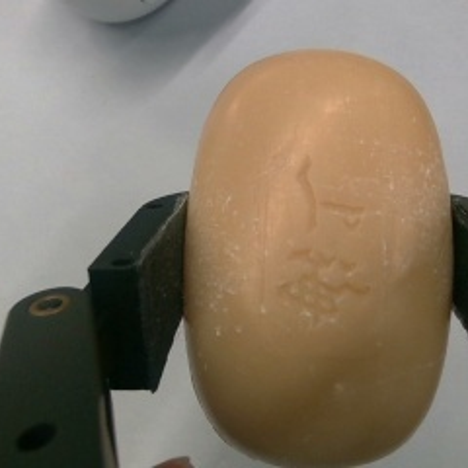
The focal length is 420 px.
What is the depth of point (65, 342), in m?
0.062
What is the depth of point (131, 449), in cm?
18.2
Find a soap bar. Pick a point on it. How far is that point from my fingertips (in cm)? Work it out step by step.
Where the fingertips would meet: pixel (307, 215), depth ≈ 10.8 cm
Soap bar: pixel (318, 231), depth ≈ 7.6 cm
Ahead = object depth - fingertip depth = 7.6 - 10.8 = -3.2 cm
Right of the fingertips ≈ 0.1 cm
Down from the fingertips ≈ 0.4 cm
Total distance = sqrt(ahead^2 + right^2 + down^2) = sqrt((-3.2)^2 + 0.1^2 + 0.4^2) = 3.2 cm
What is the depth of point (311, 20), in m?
0.229
